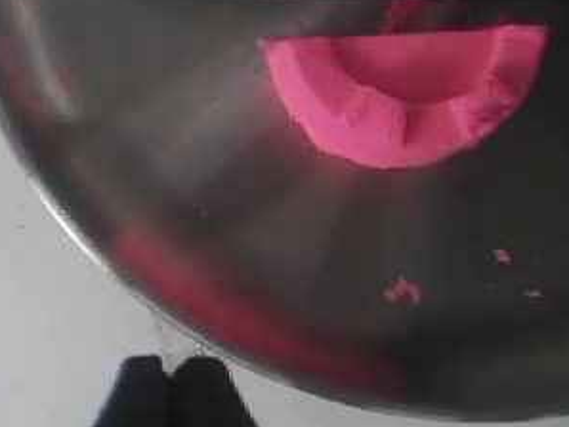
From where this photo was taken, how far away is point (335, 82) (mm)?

233 millimetres

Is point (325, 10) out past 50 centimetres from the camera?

nope

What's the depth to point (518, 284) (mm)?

243 millimetres

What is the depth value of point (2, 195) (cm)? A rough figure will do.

25 centimetres

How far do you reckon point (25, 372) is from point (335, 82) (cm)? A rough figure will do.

11 centimetres

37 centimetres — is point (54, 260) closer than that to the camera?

yep

